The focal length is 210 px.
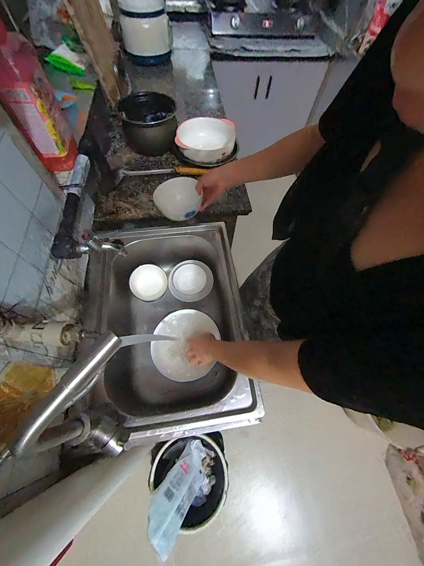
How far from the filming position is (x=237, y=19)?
1.279 metres

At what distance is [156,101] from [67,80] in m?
0.309

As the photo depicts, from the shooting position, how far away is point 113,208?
643 mm

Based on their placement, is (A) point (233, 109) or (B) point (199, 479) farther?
(A) point (233, 109)

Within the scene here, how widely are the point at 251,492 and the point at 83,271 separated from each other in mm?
1123

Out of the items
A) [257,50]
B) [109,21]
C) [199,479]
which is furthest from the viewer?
[257,50]

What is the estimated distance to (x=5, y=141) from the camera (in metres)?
0.333

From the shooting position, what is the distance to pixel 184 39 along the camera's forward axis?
4.532ft

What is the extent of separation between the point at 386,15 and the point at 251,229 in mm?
1390

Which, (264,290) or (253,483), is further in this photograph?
(253,483)

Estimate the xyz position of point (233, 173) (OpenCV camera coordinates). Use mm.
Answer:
(53, -268, 510)

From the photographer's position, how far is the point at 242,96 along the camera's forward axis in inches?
57.23

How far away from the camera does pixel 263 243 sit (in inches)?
34.90

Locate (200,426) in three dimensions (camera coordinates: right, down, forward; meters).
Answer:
(-0.023, 0.288, 0.418)

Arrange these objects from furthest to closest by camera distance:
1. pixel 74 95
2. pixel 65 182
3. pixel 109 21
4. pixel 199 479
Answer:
pixel 109 21 > pixel 199 479 > pixel 74 95 > pixel 65 182

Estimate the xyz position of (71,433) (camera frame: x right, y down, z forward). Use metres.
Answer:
(-0.213, 0.227, 0.315)

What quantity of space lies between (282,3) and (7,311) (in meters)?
2.234

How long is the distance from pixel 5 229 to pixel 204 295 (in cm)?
47.4

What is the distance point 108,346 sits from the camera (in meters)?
0.254

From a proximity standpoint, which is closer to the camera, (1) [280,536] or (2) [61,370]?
(2) [61,370]

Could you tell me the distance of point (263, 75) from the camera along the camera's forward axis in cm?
139.6

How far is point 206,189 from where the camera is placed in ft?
1.790

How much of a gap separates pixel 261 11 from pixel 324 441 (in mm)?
2509
